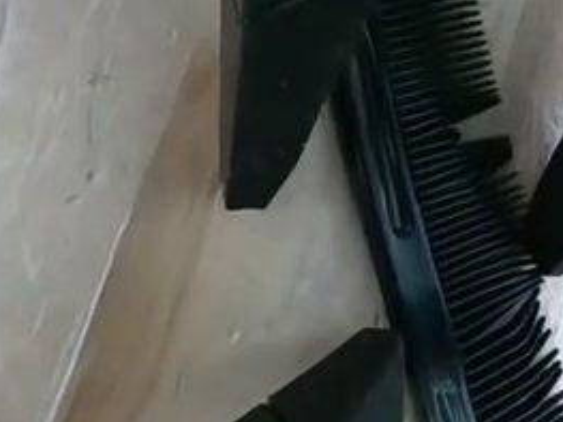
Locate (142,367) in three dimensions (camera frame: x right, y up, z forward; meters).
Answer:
(-0.015, -0.018, 0.085)

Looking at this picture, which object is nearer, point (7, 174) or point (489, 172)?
point (7, 174)

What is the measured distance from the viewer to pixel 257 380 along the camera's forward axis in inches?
3.52

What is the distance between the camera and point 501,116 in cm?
10.1

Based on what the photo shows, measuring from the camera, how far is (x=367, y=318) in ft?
0.315

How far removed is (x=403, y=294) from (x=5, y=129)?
0.169 feet

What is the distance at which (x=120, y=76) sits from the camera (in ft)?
0.272

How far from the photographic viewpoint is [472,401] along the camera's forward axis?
10.0cm

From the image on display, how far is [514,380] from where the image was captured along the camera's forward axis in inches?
4.06

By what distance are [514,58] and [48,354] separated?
0.074m

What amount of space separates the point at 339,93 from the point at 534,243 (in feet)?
0.126

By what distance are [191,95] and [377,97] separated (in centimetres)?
2.5

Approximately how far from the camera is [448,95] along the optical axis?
98 millimetres

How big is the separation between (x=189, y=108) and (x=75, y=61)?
0.041ft

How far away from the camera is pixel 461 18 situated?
0.098 metres

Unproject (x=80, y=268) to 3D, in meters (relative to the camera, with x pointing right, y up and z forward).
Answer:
(-0.021, -0.006, 0.083)

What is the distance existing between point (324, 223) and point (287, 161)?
0.012 metres

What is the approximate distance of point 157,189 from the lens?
0.085 meters

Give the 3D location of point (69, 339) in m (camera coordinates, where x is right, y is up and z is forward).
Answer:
(-0.022, -0.014, 0.083)
